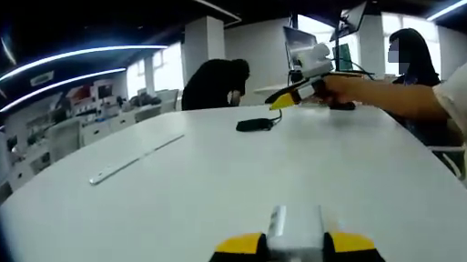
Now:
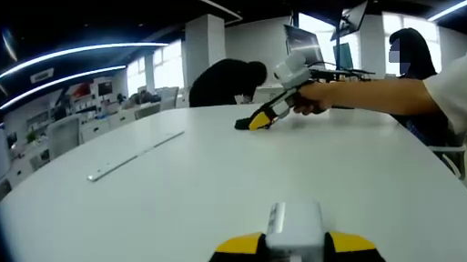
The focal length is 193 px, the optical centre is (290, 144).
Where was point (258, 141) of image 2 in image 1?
[259, 143]
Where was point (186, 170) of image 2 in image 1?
[187, 173]
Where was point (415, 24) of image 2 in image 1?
[414, 23]
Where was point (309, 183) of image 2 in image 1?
[309, 184]
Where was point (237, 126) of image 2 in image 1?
[238, 128]
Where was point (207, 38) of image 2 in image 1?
[206, 40]
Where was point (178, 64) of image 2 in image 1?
[178, 66]
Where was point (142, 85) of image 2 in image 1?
[142, 88]
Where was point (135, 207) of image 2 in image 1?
[136, 210]
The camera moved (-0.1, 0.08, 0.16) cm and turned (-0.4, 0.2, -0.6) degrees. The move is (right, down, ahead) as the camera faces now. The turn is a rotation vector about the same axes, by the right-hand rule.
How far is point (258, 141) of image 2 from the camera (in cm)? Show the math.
Same point in image 1: (259, 143)
Lens distortion: small
With the camera's turn undone = (259, 143) rotated by (0.4, -0.2, 0.6) degrees = (258, 141)
Shift in x = 258 - 258 = 0 px, too small to triangulate
Estimated depth ~ 37.3 cm
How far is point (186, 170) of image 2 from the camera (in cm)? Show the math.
Same point in image 1: (187, 173)
Lens distortion: too large to triangulate
Estimated depth ~ 26.2 cm
